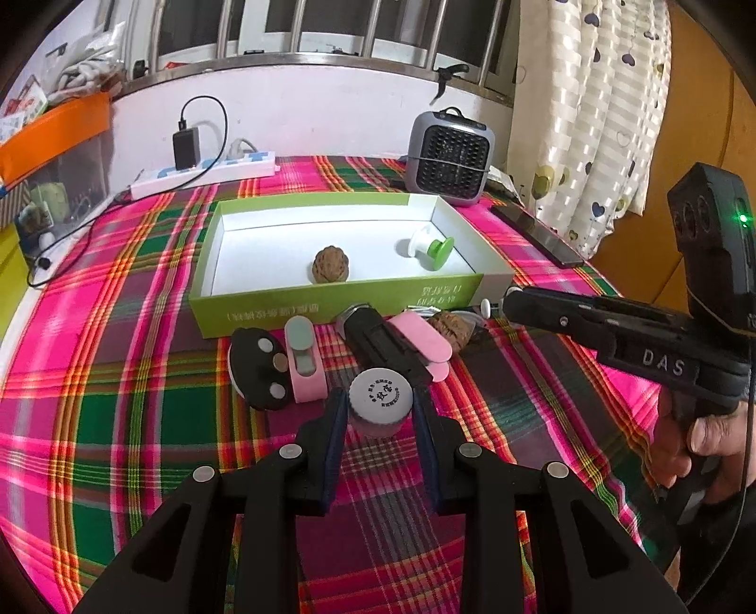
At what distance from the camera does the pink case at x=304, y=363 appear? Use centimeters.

15 cm.

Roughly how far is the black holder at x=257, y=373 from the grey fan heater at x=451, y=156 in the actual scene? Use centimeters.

35 cm.

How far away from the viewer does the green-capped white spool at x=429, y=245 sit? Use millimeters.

249 mm.

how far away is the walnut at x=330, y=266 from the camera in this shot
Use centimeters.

20 cm.

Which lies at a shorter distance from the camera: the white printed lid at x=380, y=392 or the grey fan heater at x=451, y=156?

The white printed lid.

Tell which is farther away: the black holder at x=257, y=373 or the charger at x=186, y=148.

The charger.

